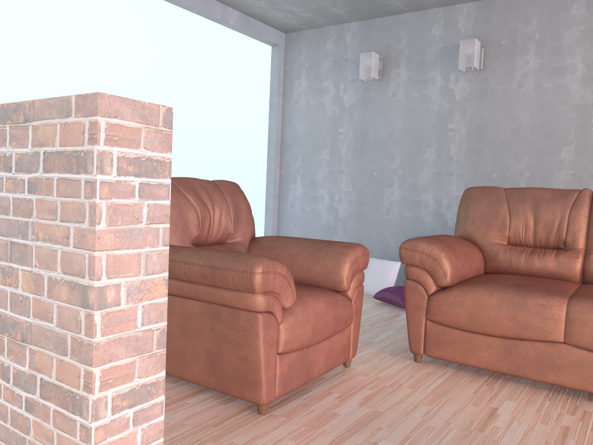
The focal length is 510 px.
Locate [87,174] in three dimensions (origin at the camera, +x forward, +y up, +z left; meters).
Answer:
(1.07, 0.10, 0.44)

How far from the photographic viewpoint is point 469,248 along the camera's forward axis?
118 inches

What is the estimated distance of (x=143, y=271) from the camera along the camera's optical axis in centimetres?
117

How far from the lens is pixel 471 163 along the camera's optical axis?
4.21 metres

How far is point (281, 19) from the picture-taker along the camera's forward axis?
4.80 metres

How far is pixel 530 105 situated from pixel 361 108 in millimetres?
1456

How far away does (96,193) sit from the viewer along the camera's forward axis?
1.06 meters

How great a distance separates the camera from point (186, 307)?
2.10 metres

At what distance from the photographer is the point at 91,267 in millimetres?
1075

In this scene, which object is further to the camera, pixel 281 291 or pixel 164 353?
pixel 281 291

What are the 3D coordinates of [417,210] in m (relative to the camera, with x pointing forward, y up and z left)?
(4.48, 0.11, -1.06)

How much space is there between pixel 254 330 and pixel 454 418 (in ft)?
2.88

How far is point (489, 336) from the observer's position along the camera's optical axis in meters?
2.48

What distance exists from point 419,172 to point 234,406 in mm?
2978

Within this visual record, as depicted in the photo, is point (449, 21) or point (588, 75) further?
point (449, 21)

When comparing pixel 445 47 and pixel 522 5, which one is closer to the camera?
pixel 522 5

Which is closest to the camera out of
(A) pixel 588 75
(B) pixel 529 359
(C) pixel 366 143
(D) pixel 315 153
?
(B) pixel 529 359

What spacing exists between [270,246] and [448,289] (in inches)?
37.2

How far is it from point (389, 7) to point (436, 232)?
1.95m

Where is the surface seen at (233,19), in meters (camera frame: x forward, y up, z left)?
(4.59, 1.81, 0.56)

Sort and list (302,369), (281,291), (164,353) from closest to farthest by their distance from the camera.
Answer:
(164,353), (281,291), (302,369)

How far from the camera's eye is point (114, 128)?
3.55 feet

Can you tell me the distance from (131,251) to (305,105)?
418cm
